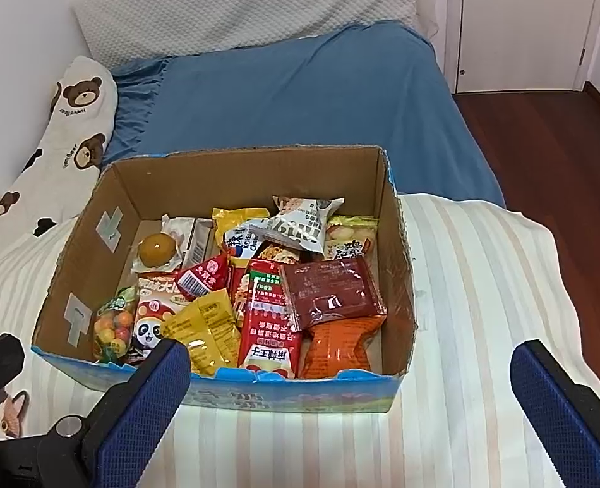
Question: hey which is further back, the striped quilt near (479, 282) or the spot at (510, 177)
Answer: The spot at (510, 177).

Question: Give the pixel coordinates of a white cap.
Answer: White cap not found.

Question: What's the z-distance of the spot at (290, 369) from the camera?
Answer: 13.8in.

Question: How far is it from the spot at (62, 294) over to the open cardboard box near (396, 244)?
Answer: 13.4in.

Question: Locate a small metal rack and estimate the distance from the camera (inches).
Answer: No small metal rack visible.

